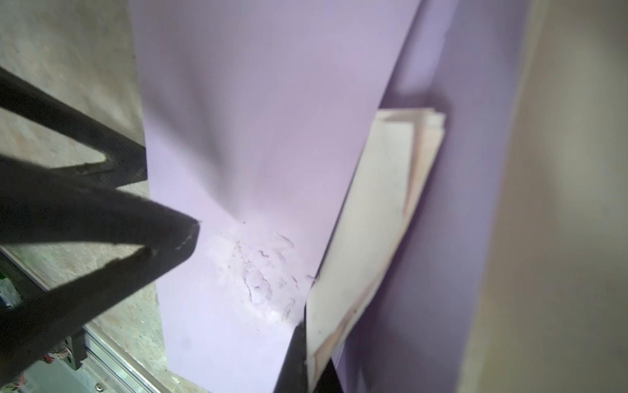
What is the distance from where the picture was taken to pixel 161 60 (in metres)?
0.087

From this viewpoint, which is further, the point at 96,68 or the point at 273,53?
the point at 96,68

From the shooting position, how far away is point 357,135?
0.226 feet

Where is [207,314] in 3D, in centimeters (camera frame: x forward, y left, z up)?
(12.7, 5.5, -5.5)

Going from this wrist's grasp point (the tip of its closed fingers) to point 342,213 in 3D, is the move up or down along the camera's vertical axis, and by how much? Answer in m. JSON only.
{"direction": "up", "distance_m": 0.050}

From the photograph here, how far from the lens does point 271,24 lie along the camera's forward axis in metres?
0.067

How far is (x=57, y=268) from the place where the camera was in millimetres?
200

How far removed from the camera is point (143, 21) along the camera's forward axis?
0.086 m

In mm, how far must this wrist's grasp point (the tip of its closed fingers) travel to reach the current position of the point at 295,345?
18

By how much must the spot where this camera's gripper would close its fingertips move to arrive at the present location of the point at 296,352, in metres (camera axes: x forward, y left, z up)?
(-0.021, 0.001, 0.007)

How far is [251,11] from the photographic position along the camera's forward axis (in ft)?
0.225

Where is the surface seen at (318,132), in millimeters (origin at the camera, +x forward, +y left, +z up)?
(73, -5, 24)

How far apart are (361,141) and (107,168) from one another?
0.110 m

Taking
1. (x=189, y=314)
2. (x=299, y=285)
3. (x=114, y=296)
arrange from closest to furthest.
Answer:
(x=114, y=296) → (x=299, y=285) → (x=189, y=314)

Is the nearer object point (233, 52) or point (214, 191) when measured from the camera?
point (233, 52)

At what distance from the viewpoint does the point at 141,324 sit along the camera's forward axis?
0.172 metres

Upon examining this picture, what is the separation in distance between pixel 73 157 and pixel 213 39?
124mm

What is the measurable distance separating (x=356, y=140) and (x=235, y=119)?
4.5cm

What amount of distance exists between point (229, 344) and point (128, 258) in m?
0.086

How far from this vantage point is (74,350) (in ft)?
0.727

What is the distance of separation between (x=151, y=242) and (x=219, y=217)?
3.9cm

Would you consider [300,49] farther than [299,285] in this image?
No

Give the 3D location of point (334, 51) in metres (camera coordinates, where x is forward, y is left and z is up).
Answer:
(0.064, -0.009, 0.043)

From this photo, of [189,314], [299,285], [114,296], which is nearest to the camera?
[114,296]

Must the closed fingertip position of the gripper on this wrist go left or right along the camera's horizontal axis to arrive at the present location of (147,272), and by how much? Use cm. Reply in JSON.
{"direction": "left", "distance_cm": 4.7}

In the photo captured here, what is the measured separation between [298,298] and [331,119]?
6.9cm

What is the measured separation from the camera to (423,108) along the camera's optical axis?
6.1 centimetres
